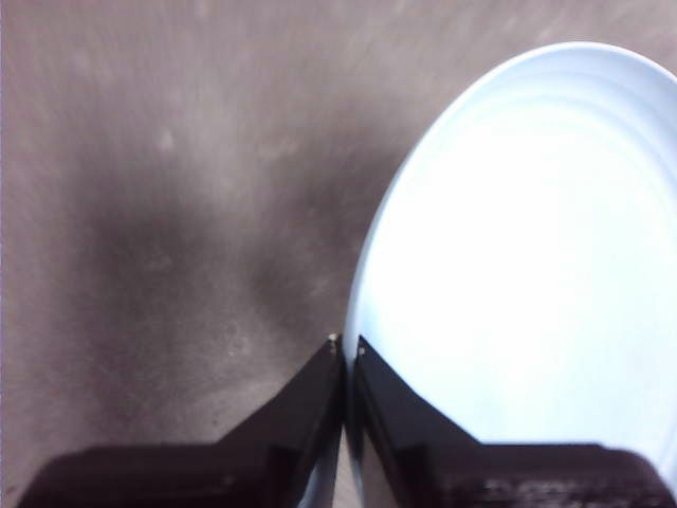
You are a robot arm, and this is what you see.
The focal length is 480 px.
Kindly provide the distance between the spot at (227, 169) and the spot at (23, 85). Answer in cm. Close to 14 centimeters.
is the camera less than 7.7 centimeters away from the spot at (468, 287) No.
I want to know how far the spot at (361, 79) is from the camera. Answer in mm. About 398 millimeters.
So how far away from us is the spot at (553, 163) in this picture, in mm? Around 183 millimeters.
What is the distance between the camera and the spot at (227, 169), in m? 0.33 meters, roughly.
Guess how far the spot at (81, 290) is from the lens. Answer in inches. It's roughly 11 inches from the lens.
